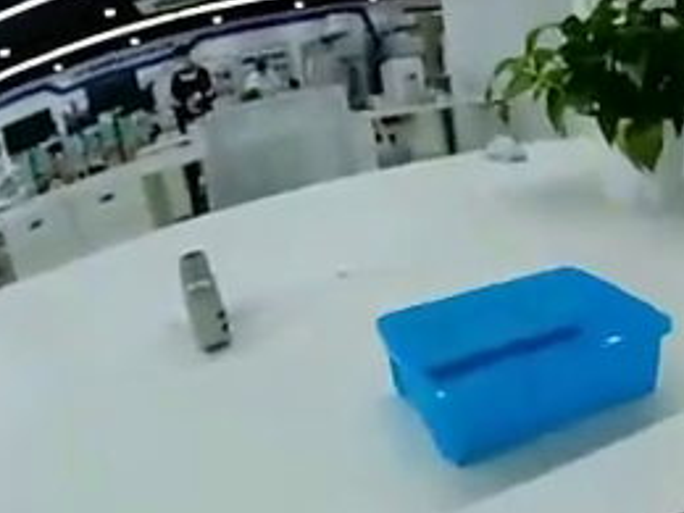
Q: Need depth of point column 632, row 103 from the camera.
A. 16.6 cm
B. 127.4 cm
C. 32.7 cm
D. 64.6 cm
A: D.
Q: How far into the scene is the potted plant at column 637, row 67, counting from the camera?
A. 125.8 cm
B. 58.5 cm
A: B.
Q: Is point column 553, row 309 out past 30 cm from the camera?
A. Yes
B. No
A: A.
Q: So how far away from us is point column 280, row 111 in this picture?
A. 273.8 cm
B. 730.5 cm
C. 167.7 cm
D. 447.3 cm
A: C.
Q: Is it point column 22, row 340 or point column 109, row 232 that's farther from the camera?
A. point column 109, row 232
B. point column 22, row 340
A: A.
Q: Guess how far point column 606, row 46 is from the lens.
A. 104.3 cm
B. 65.0 cm
C. 167.3 cm
A: B.
Q: Can you tell how far point column 543, row 156 is from the camera?
A. 55.4 cm
B. 442.5 cm
C. 221.4 cm
D. 110.8 cm
A: D.
